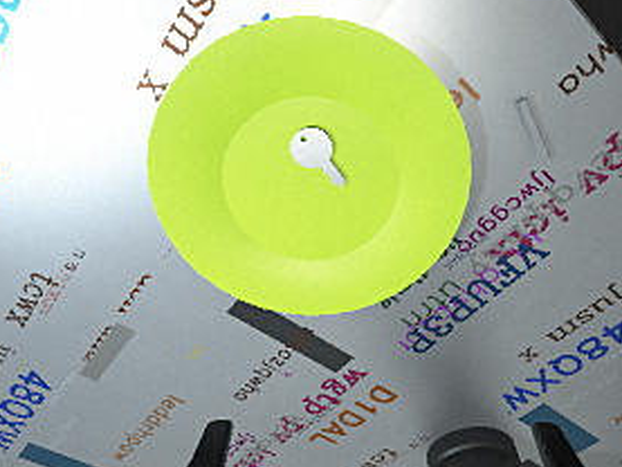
Comparing the spot at (115,70) and the spot at (32,382), the more distant object is the spot at (32,382).
Checking the spot at (245,463) against the spot at (81,3), the one with less depth is the spot at (81,3).
As the crow flies, the key at pixel (315,151) to the plate at pixel (286,205) is 4 cm.
Of the spot at (580,394) and the key at pixel (315,151), the one in front from the camera's view is the key at pixel (315,151).
The picture puts the plate at pixel (286,205) at a depth of 32 cm.
The straight-line distance between the spot at (519,198) and the spot at (81,3) is 28 cm.
